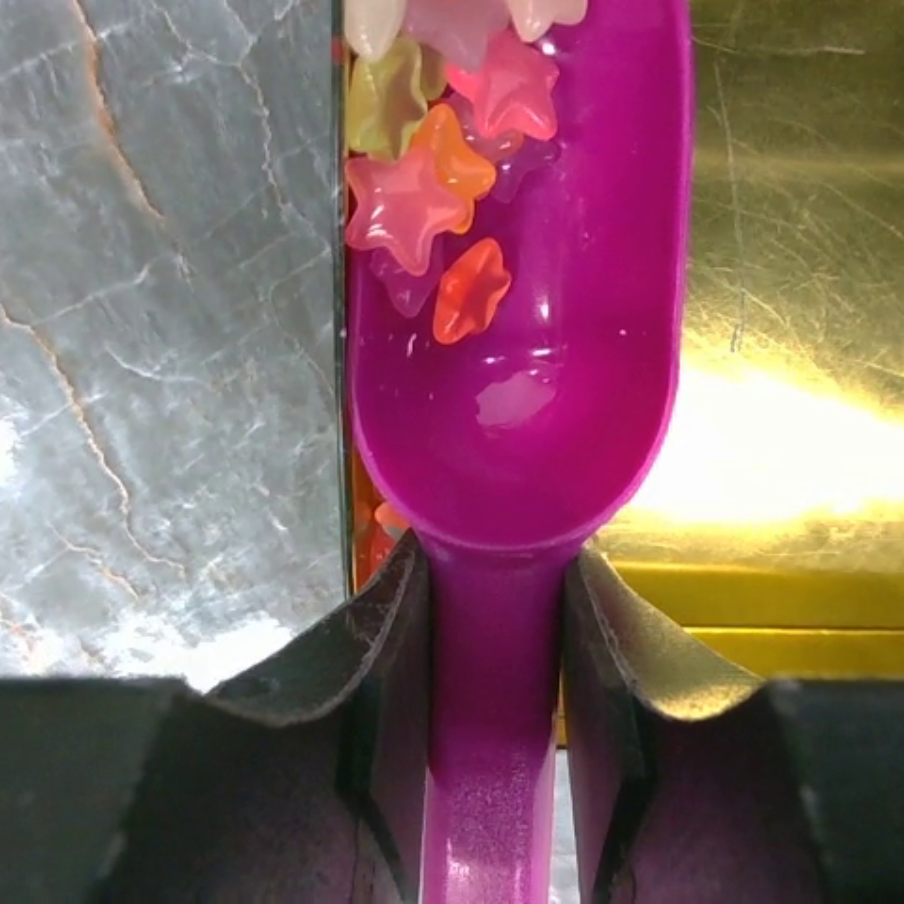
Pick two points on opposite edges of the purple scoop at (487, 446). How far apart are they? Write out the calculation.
Physical size ≈ 4.8 cm
Opposite edges: (357, 438), (650, 458)
Size in the image = sqrt((650 - 357)^2 + (458 - 438)^2) = 294 px
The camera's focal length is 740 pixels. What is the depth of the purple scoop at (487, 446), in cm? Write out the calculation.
Depth = focal length * physical size / size in the image = 740 * 4.8 / 294 = 12.1 cm
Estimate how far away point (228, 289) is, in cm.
15.9
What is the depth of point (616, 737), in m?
0.07
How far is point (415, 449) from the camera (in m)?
0.12
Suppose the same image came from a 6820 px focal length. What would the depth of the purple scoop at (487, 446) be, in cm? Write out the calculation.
Depth = focal length * physical size / size in the image = 6820 * 4.8 / 294 = 111.3 cm
